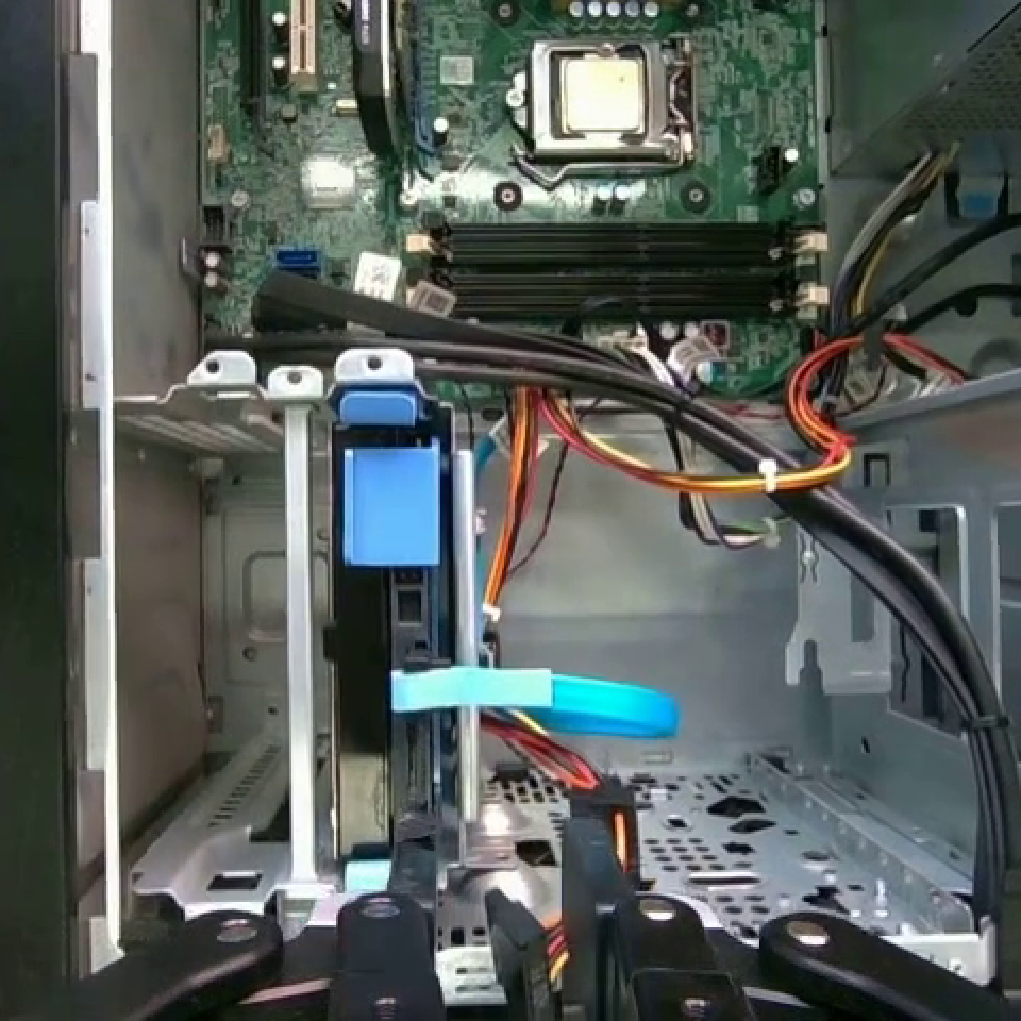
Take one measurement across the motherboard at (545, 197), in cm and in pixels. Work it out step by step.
Actual size ≈ 24.4 cm
Opposite edges: (203, 197), (819, 197)
Apparent size = 819 − 203 = 616 px
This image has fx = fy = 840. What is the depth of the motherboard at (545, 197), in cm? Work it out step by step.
Depth = focal length × actual size ÷ apparent size = 840 × 24.4 ÷ 616 = 33.3 cm
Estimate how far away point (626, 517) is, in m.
0.348
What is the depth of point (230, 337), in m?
0.306
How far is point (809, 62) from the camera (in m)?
0.337
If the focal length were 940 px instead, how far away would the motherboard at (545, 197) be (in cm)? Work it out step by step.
Depth = focal length × actual size ÷ apparent size = 940 × 24.4 ÷ 616 = 37.2 cm
